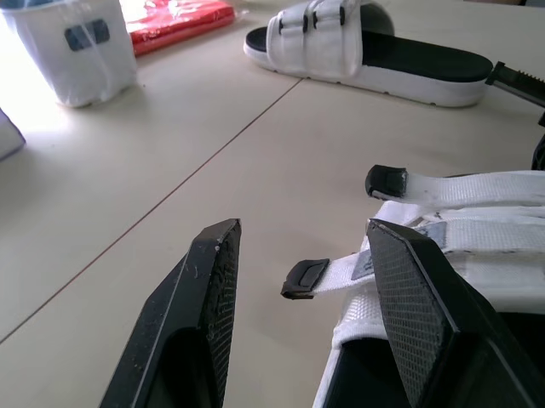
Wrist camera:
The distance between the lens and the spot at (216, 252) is 2.9 in.
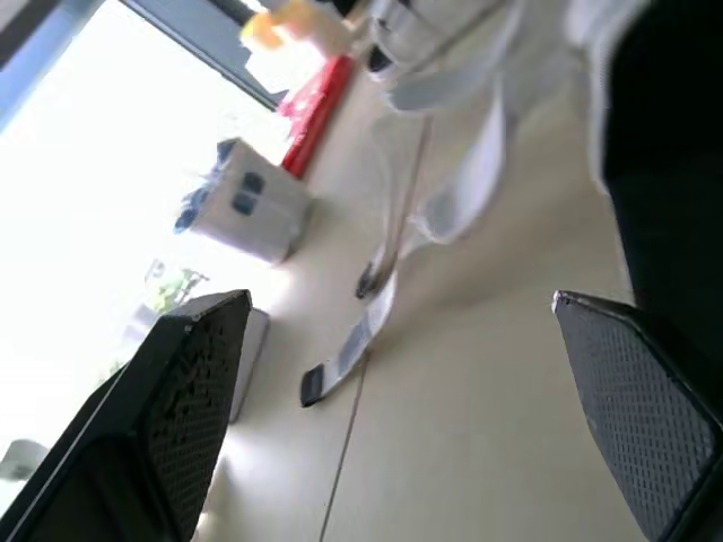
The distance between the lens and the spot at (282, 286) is 19.7 in.
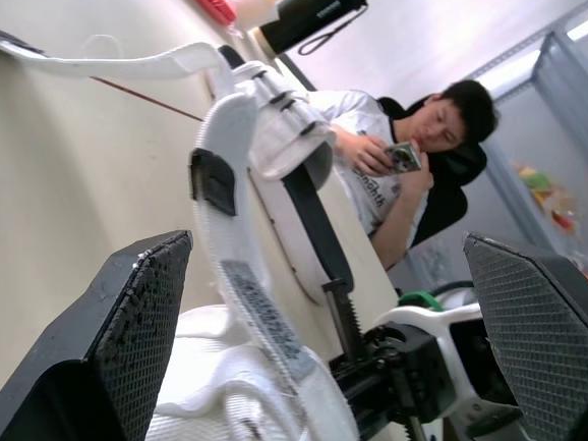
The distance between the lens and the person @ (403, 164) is 36.6 in.
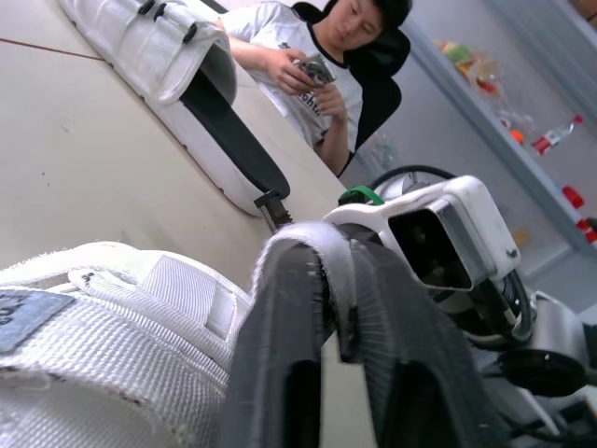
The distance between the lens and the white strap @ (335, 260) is 3.2 in.
